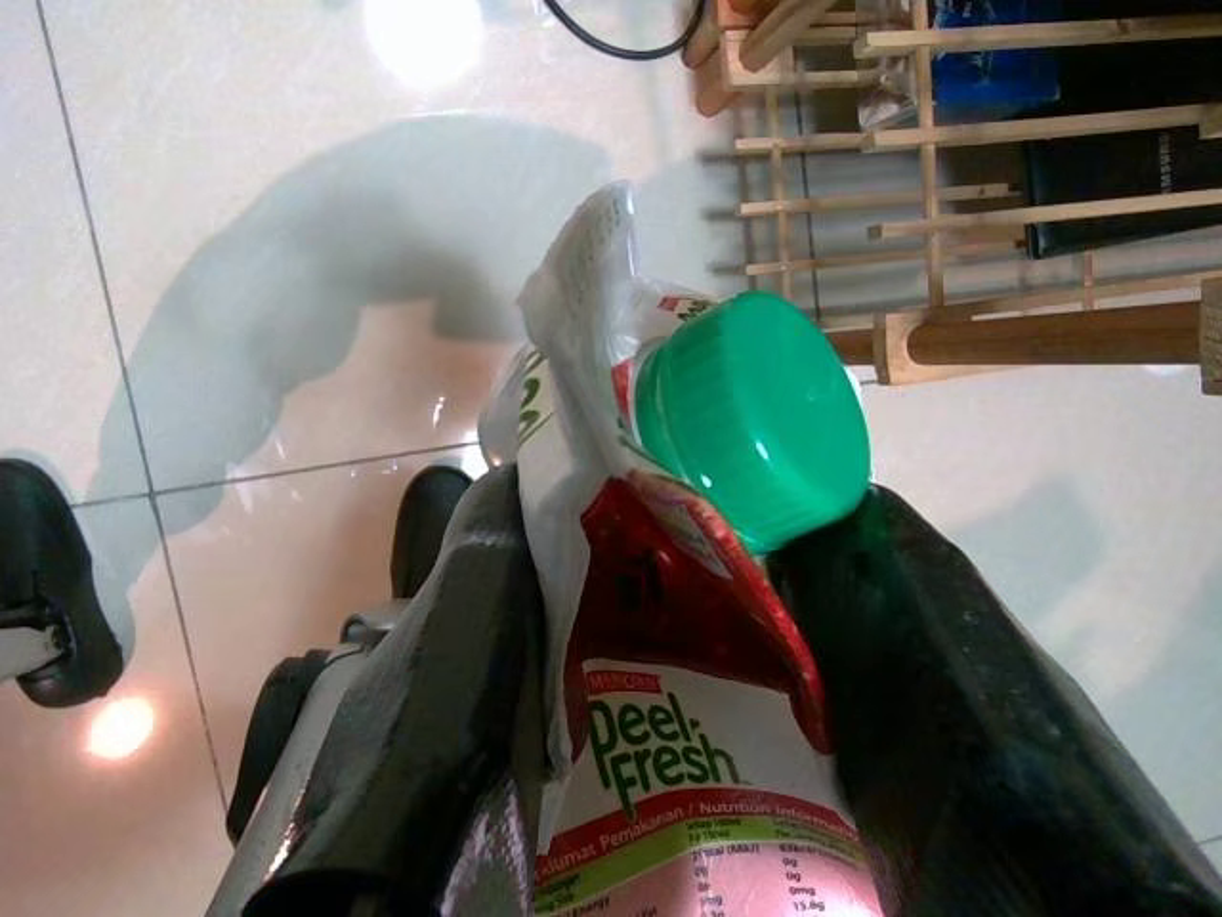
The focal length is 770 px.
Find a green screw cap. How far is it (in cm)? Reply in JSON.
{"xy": [749, 409], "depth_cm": 7.0}
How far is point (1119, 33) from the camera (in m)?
0.410
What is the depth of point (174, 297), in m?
0.586
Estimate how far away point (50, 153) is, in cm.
55.7
